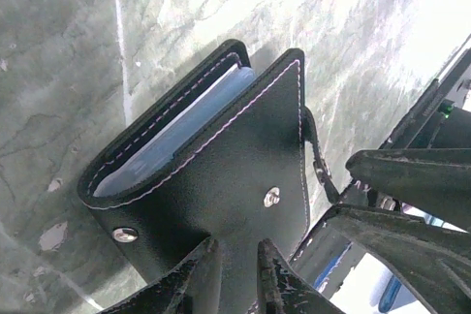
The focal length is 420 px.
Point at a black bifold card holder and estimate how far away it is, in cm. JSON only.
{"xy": [196, 176], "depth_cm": 11.8}
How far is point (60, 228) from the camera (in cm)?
11.2
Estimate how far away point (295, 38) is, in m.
0.16
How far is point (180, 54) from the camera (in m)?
0.12
